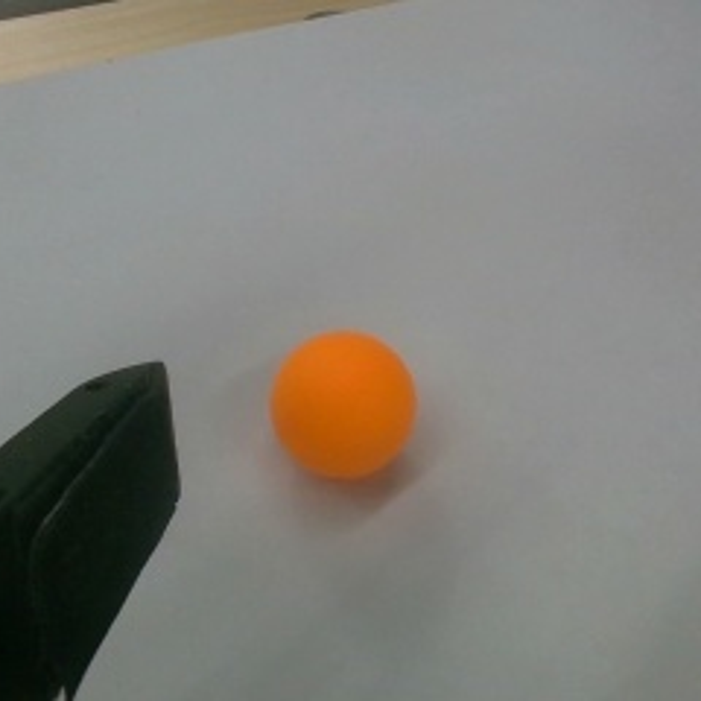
Quick check: width of the orange ball? No need to be exact.
=> 38 millimeters
please estimate depth for the orange ball
No need to be exact.
=> 161 millimeters
